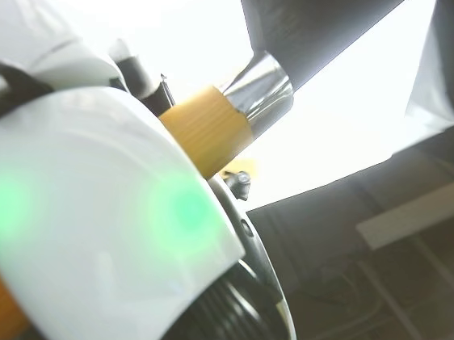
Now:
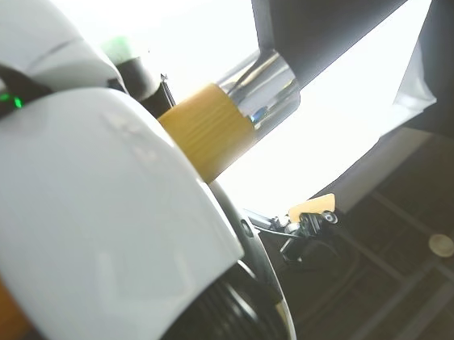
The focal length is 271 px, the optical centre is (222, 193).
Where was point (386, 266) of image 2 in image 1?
[410, 324]
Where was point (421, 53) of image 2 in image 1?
[439, 63]
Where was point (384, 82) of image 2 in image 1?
[386, 85]
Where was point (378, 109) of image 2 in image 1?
[382, 117]
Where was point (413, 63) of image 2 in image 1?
[427, 71]
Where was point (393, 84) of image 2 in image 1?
[400, 90]
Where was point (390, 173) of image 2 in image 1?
[442, 223]
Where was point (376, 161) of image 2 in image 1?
[429, 206]
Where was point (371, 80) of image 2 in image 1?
[365, 77]
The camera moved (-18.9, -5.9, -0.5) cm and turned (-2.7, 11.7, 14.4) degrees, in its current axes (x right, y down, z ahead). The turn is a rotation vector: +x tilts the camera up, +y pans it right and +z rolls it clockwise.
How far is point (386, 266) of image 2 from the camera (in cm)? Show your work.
Match in image 1: (410, 324)
Lens distortion: too large to triangulate
Depth ≈ 180.2 cm
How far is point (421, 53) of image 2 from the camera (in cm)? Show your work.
Match in image 1: (439, 63)
Lens distortion: too large to triangulate
Depth ≈ 53.6 cm
